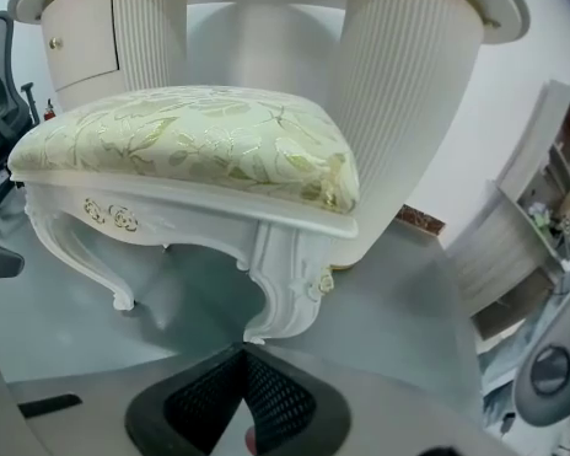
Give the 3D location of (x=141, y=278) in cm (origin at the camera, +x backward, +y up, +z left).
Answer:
(-38.4, -12.6, 37.4)

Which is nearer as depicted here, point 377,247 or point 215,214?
point 215,214

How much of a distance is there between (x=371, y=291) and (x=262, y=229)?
0.53m

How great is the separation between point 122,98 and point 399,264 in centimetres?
79.1

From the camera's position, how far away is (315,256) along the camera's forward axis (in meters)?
0.12

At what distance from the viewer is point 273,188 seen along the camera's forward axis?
92 millimetres

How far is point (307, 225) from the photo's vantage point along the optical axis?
0.10 meters

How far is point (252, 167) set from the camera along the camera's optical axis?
85 millimetres

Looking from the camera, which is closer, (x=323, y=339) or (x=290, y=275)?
(x=290, y=275)

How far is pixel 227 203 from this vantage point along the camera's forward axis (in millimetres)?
95

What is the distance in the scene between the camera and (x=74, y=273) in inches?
13.00

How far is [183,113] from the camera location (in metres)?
0.08

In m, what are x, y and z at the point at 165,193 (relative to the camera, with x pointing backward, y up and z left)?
(-0.089, 0.021, 0.065)

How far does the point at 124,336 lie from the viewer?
0.28 meters

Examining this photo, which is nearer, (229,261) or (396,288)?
(229,261)

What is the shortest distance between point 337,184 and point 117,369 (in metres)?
0.53

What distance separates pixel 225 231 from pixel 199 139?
0.200 ft

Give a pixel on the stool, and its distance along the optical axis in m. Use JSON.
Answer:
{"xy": [194, 154], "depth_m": 0.079}
